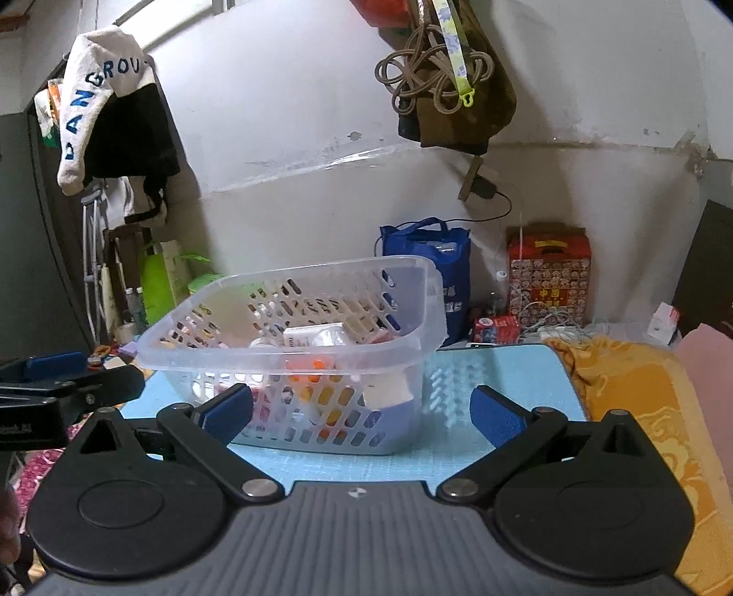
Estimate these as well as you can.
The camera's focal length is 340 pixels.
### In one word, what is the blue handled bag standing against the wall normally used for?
Carrying

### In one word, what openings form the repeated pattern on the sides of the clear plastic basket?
Holes

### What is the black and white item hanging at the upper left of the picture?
It is a jacket with dark lettering on its sleeve.

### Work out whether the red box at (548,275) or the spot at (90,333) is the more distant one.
the spot at (90,333)

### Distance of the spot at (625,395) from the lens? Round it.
49 cm

